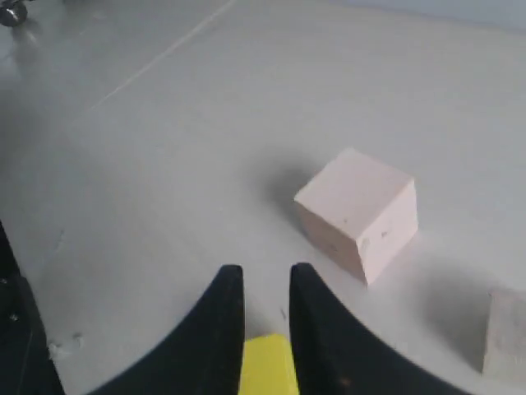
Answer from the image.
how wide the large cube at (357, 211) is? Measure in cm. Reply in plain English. Best guess: 11.4 centimeters.
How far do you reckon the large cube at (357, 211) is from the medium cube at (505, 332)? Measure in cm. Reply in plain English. roughly 14.1 centimeters
